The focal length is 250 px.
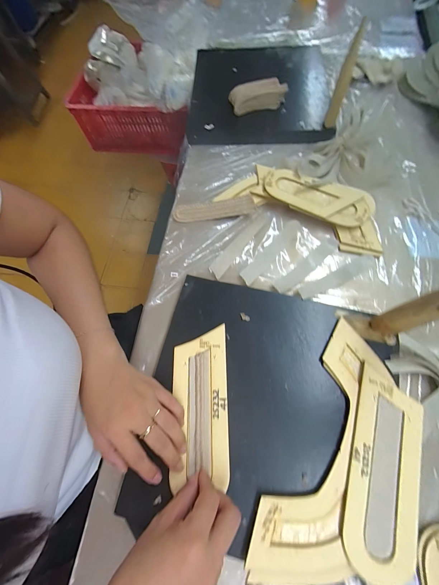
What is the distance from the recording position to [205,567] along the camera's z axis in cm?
19.6

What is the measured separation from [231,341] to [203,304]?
0.068 metres

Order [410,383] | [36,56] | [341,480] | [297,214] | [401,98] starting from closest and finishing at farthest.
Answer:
[341,480], [410,383], [297,214], [401,98], [36,56]

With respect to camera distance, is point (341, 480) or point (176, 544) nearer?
point (176, 544)

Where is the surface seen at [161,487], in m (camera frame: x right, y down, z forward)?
(-0.065, 0.220, 0.278)

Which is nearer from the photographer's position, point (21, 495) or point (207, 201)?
point (21, 495)

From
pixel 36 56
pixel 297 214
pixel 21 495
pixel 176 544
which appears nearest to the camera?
pixel 21 495

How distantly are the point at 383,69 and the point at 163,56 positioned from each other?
635 millimetres

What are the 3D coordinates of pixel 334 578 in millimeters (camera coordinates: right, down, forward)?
(112, 279, 241)

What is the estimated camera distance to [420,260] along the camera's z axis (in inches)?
15.43

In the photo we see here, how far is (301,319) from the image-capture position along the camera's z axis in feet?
1.131

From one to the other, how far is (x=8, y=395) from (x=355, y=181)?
56.2cm

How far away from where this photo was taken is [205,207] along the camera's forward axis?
0.443m

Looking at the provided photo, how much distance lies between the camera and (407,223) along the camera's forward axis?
0.418 metres

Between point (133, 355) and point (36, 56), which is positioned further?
point (36, 56)

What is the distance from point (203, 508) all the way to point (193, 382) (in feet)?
0.417

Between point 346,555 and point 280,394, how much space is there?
157 millimetres

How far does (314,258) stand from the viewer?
402 millimetres

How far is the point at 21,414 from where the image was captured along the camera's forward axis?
0.185 metres

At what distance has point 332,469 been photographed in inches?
10.80

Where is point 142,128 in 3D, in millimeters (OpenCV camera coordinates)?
(-287, -613, 921)

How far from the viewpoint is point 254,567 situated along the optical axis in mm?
245

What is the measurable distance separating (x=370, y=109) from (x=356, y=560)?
2.351ft
